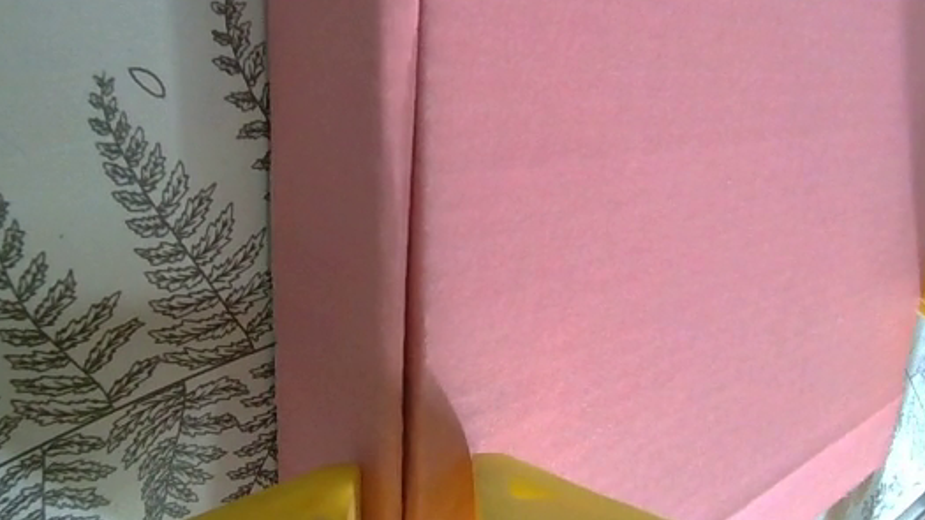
In the photo, the paper box at (659, 173) is found to the right of the gripper.
Only counting the approach direction, the paper box at (659, 173) is forward of the fingertip plane by 3.7 cm.
On the wrist cam picture, the paper box at (659, 173) is away from where the fingers aim, vertically, by 3.3 cm up.
